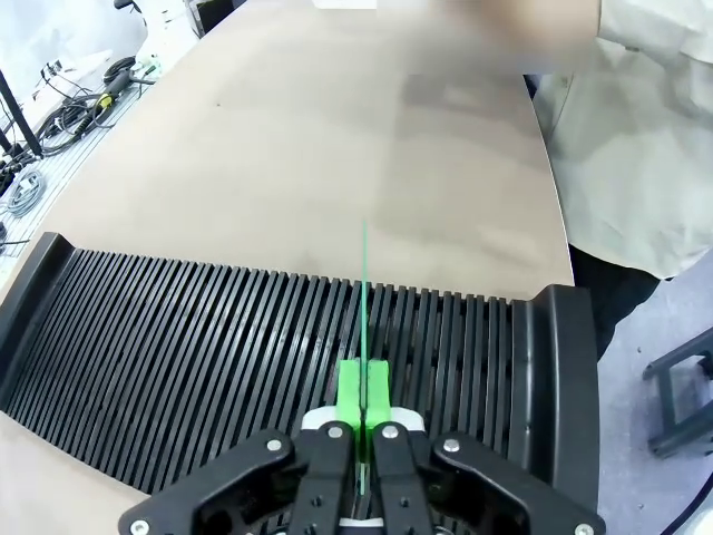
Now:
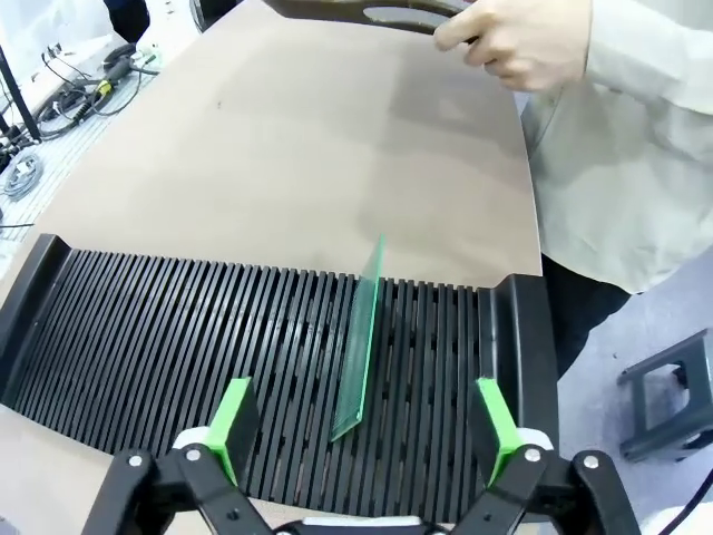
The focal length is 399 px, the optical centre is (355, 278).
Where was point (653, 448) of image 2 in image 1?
[682, 443]
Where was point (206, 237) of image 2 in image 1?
[207, 240]
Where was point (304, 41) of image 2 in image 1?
[305, 38]
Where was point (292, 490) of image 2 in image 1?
hidden
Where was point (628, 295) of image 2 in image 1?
[657, 281]
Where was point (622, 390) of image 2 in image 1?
[648, 385]
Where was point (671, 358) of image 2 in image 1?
[695, 349]
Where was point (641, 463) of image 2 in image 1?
[670, 458]
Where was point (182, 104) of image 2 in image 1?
[181, 107]
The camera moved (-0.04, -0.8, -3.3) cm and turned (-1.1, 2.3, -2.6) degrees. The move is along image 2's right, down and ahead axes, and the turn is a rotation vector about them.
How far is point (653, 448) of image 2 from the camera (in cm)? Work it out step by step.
Same point in image 1: (682, 443)
Lens distortion: too large to triangulate
Depth by eye ≈ 87.1 cm
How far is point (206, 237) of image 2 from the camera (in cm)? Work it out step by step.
Same point in image 1: (207, 240)
Lens distortion: too large to triangulate
Depth by eye ≈ 37.2 cm
